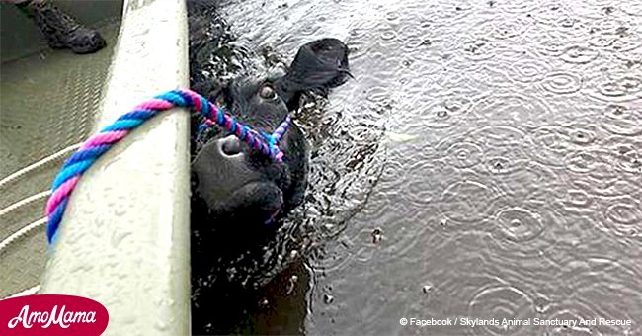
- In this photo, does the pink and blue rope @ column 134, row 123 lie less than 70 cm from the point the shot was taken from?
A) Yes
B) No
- B) No
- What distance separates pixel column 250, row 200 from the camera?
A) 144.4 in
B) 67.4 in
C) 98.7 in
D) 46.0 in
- B) 67.4 in
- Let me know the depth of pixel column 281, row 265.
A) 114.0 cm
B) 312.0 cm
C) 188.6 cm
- C) 188.6 cm
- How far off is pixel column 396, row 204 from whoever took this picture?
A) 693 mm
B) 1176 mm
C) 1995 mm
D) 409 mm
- C) 1995 mm
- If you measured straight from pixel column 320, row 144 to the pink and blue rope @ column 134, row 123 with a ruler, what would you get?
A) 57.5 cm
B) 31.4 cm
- A) 57.5 cm
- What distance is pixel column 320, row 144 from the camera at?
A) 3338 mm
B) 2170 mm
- B) 2170 mm
